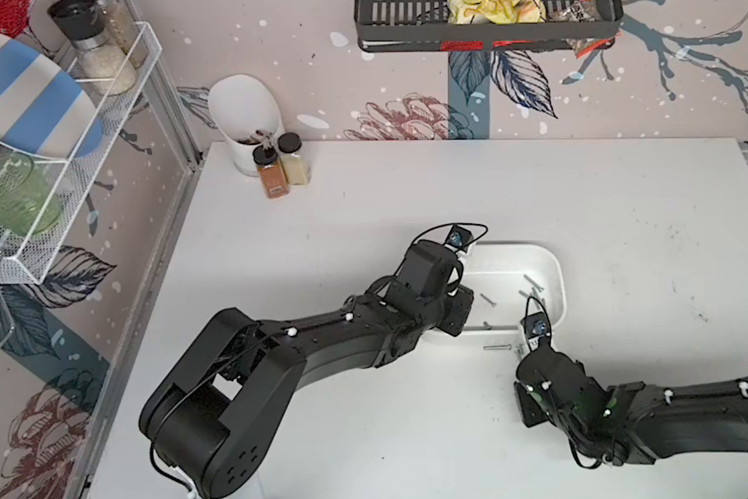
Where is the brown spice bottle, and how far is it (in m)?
(275, 182), 1.129 m
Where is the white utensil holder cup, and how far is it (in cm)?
(243, 109), 112.9 cm
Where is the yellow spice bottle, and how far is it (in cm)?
(292, 156), 112.2 cm
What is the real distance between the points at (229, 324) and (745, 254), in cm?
90.7
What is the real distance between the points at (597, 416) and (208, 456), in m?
0.439
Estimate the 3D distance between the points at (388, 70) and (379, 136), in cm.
15.9
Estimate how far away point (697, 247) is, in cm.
108.2
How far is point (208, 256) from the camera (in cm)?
108.6
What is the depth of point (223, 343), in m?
0.506
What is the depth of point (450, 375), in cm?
94.1
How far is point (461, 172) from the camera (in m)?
1.211
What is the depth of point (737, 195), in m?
1.169
